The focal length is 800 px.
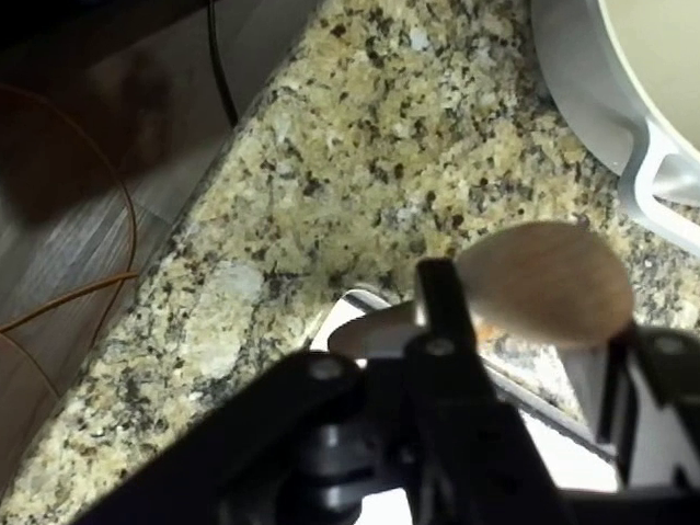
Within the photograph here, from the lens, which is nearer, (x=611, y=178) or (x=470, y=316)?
(x=470, y=316)

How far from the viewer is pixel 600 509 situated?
95 mm

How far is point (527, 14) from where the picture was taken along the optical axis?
0.448 m

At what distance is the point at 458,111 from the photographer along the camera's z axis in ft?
1.447

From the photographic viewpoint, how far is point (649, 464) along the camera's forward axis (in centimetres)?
12.5

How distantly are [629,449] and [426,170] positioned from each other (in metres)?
0.309

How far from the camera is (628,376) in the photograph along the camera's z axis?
137mm

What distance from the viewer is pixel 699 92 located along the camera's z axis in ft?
1.477

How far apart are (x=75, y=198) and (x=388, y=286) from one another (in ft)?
2.980

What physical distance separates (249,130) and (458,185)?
4.62 inches

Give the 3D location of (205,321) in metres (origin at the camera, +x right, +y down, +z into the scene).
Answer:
(-0.074, 0.030, 0.418)

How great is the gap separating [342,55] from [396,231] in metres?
0.100

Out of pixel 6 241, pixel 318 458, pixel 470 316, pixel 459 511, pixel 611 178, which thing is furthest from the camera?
pixel 6 241

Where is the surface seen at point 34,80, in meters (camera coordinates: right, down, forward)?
(-0.475, -0.275, 1.219)

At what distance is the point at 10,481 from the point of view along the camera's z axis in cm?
40.5

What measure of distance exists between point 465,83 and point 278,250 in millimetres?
138

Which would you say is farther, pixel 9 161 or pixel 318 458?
pixel 9 161

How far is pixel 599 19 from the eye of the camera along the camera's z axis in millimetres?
341

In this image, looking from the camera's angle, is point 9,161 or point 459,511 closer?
point 459,511

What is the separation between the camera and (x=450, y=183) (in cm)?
43.9

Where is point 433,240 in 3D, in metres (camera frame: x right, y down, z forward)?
(0.046, -0.012, 0.437)

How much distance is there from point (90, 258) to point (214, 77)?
337mm

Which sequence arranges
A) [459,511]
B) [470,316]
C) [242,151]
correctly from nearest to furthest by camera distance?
1. [459,511]
2. [470,316]
3. [242,151]
